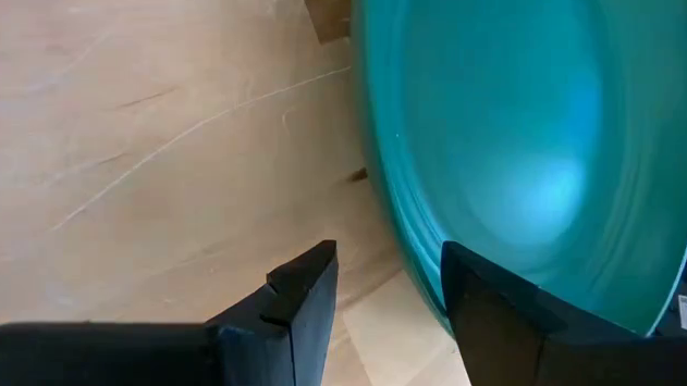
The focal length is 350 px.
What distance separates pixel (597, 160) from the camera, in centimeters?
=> 18.0 cm.
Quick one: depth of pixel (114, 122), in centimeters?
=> 8.8 cm.
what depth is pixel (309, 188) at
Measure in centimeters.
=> 11.8 cm.
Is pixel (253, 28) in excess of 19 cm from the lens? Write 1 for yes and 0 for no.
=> 0
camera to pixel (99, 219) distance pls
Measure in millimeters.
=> 87 mm.
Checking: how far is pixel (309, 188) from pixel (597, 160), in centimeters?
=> 15.6 cm.
